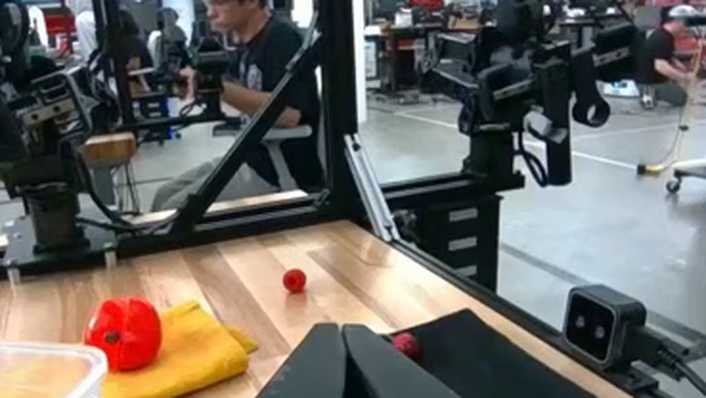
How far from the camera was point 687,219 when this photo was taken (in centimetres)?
348.0

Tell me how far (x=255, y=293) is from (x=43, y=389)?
282mm

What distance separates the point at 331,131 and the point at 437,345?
400 mm

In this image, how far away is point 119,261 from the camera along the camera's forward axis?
0.721 meters

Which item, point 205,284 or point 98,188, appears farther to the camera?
point 98,188

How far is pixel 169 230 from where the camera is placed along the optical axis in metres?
0.754

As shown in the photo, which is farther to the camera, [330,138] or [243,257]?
[330,138]

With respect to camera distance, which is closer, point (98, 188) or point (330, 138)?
point (98, 188)

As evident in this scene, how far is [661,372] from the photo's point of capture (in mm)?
444

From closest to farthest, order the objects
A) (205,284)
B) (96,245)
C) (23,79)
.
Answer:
1. (23,79)
2. (205,284)
3. (96,245)

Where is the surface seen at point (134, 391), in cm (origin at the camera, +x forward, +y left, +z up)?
(42.2, 15.6, -13.7)

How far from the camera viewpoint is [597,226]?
341.2cm

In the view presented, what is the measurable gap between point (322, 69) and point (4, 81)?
0.365 meters

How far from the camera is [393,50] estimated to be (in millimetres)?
5302

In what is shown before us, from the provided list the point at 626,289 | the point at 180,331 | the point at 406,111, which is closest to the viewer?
the point at 180,331

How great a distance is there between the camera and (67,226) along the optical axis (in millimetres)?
700

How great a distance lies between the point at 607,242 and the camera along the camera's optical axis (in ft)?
10.538

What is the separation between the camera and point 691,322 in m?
2.360

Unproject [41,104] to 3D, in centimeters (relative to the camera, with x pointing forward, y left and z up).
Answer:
(54.1, 28.1, 8.6)

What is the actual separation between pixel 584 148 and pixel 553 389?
506.8 centimetres

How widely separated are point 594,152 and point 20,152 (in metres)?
4.931

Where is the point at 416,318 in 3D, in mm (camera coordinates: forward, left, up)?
(548, -54, -106)

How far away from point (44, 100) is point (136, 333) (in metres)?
0.243
